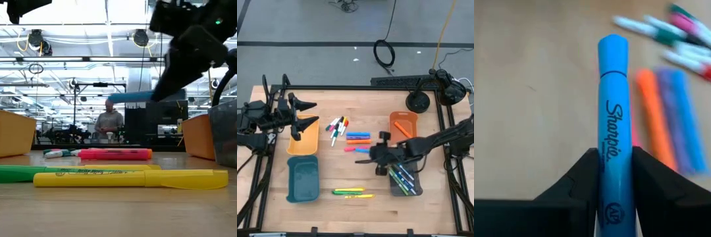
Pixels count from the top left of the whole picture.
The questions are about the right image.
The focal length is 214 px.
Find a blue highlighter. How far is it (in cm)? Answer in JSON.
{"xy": [613, 125], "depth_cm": 9.8}
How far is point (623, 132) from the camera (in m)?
0.098
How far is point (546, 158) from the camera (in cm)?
19.5
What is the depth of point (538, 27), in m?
0.239
